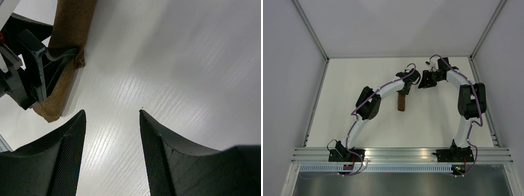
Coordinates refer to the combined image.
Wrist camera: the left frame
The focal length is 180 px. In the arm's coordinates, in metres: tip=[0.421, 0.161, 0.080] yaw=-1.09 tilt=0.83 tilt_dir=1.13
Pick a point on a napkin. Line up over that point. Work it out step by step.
Napkin: pixel (79, 14)
Going straight down, the gripper lands at: (146, 92)
Gap right in the image ≈ -0.076 m
Gap up in the image ≈ 0.089 m
Image right, in the arm's axes = (cos(yaw), sin(yaw)) = (cos(-1.09), sin(-1.09)) = (0.462, -0.887)
Image up, in the arm's axes = (-sin(yaw), cos(yaw)) = (0.887, 0.462)
Move = gap right × image right + gap up × image up = -0.076 × (0.462, -0.887) + 0.089 × (0.887, 0.462) = (0.044, 0.109) m
Goal = tip + move = (0.421, 0.161) + (0.044, 0.109) = (0.465, 0.270) m
Distance to move = √(0.044² + 0.109²) = 0.118 m
Already lined up (within 0.02 m)? 0.118 ≥ 0.02, so no
